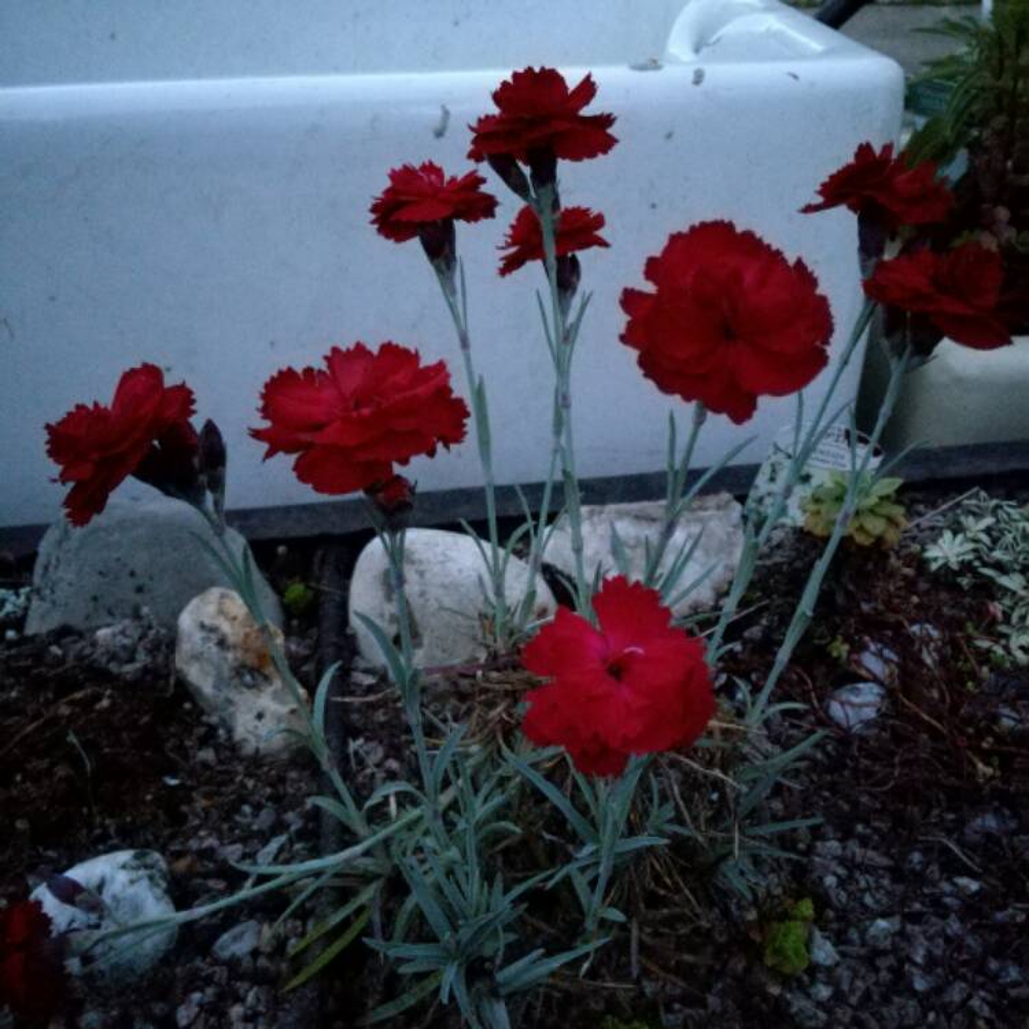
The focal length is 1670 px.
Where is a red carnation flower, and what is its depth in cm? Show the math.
Pixel: (726, 320)
Edge pixels: (624, 290), (825, 350)
Size in the image = sqrt((825 - 624)**2 + (350 - 290)**2) = 210 px
Actual size ~ 3.9 cm
Distance from the camera = focal length * actual size / size in the image = 1670 * 3.9 / 210 = 31.0 cm
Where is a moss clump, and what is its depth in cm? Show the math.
Pixel: (789, 940)
Edge pixels: (778, 972), (804, 897)
Size in the image = sqrt((804 - 778)**2 + (972 - 897)**2) = 79 px
Actual size ~ 1.9 cm
Distance from the camera = focal length * actual size / size in the image = 1670 * 1.9 / 79 = 40.2 cm
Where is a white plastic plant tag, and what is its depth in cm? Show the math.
Pixel: (811, 469)
Edge pixels: (747, 500), (866, 436)
Size in the image = sqrt((866 - 747)**2 + (500 - 436)**2) = 135 px
Actual size ~ 4.4 cm
Distance from the camera = focal length * actual size / size in the image = 1670 * 4.4 / 135 = 54.4 cm
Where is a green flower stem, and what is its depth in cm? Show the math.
Pixel: (563, 391)
Edge pixels: (546, 185), (583, 613)
Size in the image = sqrt((583 - 546)**2 + (613 - 185)**2) = 430 px
Actual size ~ 10.0 cm
Distance from the camera = focal length * actual size / size in the image = 1670 * 10.0 / 430 = 38.8 cm
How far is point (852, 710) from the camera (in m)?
0.49
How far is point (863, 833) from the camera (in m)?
0.45
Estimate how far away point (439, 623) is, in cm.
49.1
